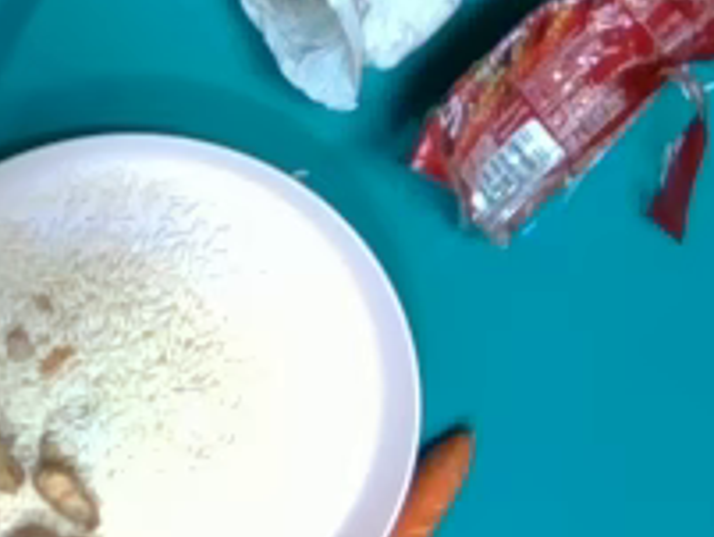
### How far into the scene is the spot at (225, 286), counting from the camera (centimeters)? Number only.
36.8

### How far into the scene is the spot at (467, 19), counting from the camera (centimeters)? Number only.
37.5

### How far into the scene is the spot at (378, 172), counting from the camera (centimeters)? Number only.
37.9

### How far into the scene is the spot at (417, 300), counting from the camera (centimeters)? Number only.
39.4

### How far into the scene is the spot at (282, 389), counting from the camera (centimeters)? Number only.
38.2

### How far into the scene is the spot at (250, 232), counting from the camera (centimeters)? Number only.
36.4

